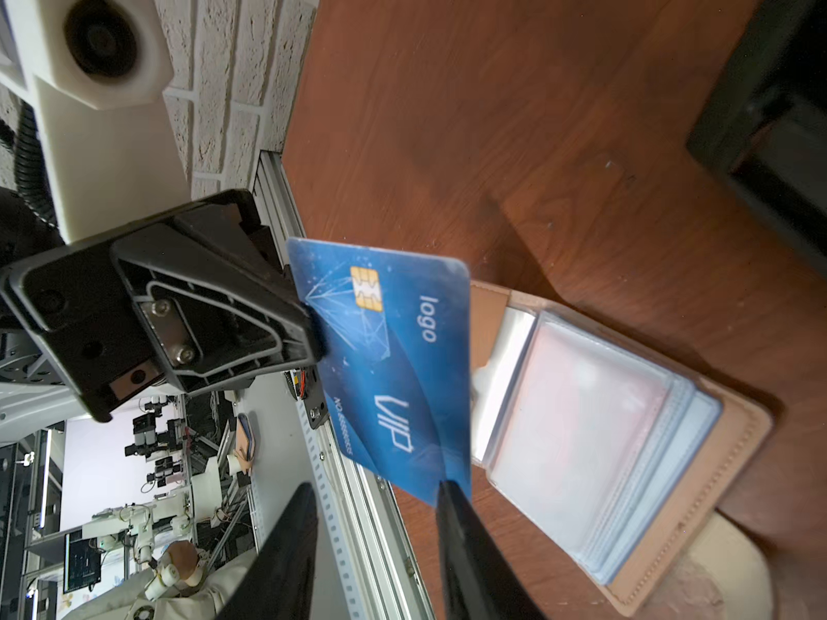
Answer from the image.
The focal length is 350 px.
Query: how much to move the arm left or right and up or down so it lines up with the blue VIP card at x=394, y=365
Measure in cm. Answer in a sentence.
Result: You'd go 0.6 centimetres right and 2.6 centimetres up.
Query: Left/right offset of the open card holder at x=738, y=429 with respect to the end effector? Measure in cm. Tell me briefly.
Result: Probably 12.4 centimetres right.
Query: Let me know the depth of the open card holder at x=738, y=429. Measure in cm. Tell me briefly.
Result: About 11.9 centimetres from the camera.
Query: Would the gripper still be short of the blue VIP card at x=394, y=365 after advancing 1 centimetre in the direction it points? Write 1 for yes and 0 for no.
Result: 1
